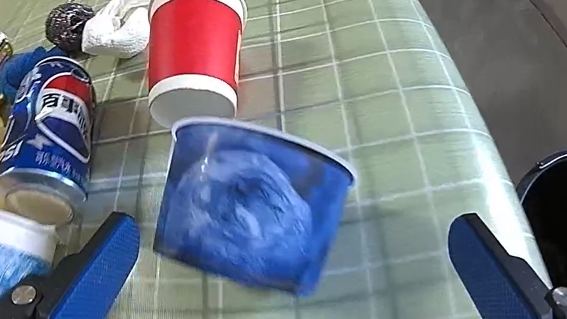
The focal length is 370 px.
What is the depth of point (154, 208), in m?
0.202
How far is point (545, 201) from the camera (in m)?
0.414
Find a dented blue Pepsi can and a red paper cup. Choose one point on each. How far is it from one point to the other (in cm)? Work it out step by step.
Dented blue Pepsi can: at (44, 155), depth ≈ 17.4 cm
Red paper cup: at (197, 16), depth ≈ 21.1 cm
Offset in the image plane ≈ 11.7 cm
Depth offset = 21.1 - 17.4 = 3.7 cm
Total distance = sqrt(offset in the image plane^2 + depth offset^2) = sqrt(11.7^2 + 3.7^2) = 12.3 cm
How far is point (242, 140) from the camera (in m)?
0.125
